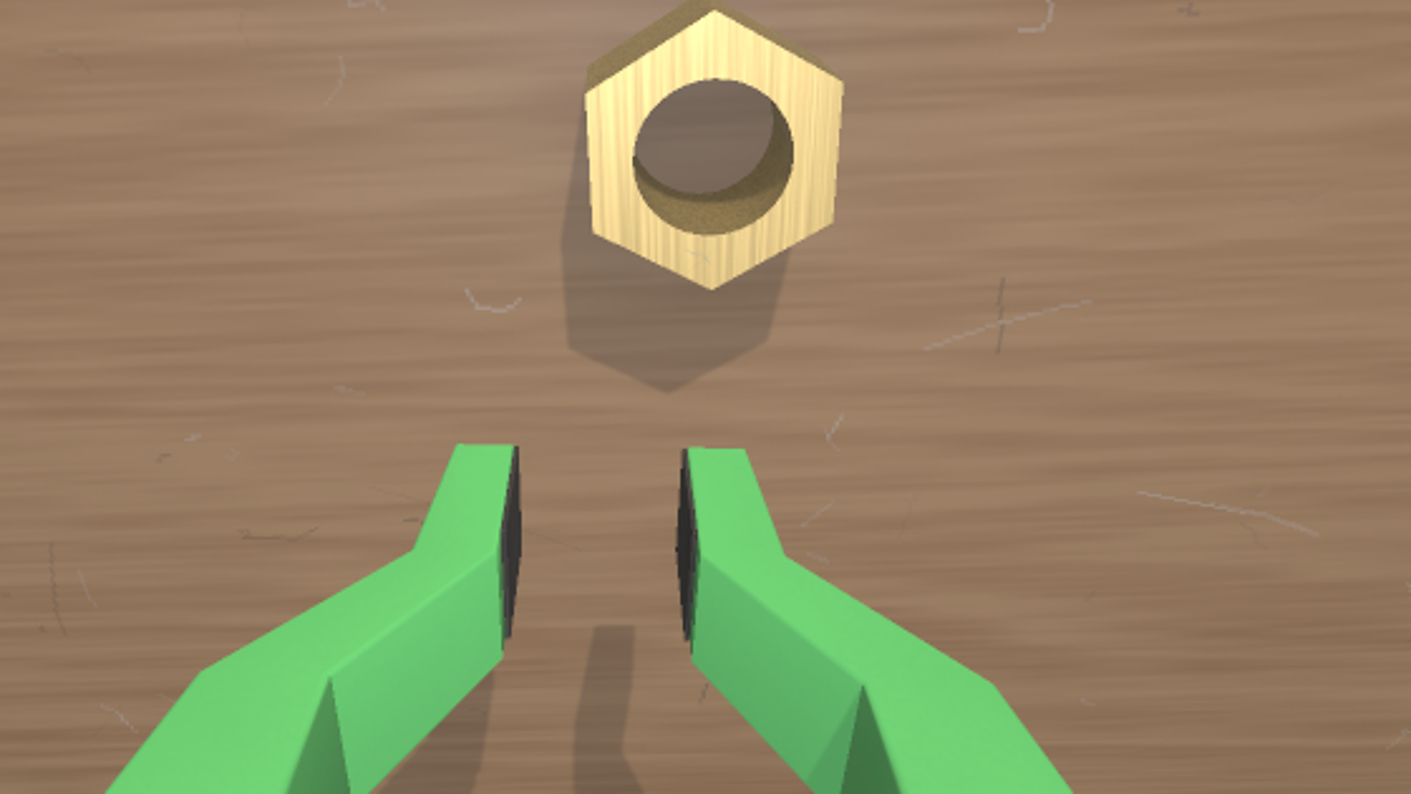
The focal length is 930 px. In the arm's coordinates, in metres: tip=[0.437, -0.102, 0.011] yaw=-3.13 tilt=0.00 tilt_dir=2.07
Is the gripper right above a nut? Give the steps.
Nut: pixel (752, 202)
Where the gripper would land: (601, 333)
Offset right in the image ≈ 0.025 m
Offset up in the image ≈ 0.032 m
Image right, in the arm's axes = (cos(yaw), sin(yaw)) = (cos(-3.13), sin(-3.13)) = (-1.000, -0.012)
Image up, in the arm's axes = (-sin(yaw), cos(yaw)) = (0.012, -1.000)
Move = offset right × image right + offset up × image up = 0.025 × (-1.000, -0.012) + 0.032 × (0.012, -1.000) = (-0.025, -0.032) m
New position = tip + move = (0.437, -0.102) + (-0.025, -0.032) = (0.412, -0.134) m
Distance to move = √((-0.025)² + (-0.032)²) = 0.041 m
Lined up (within 0.02 m)? 0.041 ≥ 0.02, so no
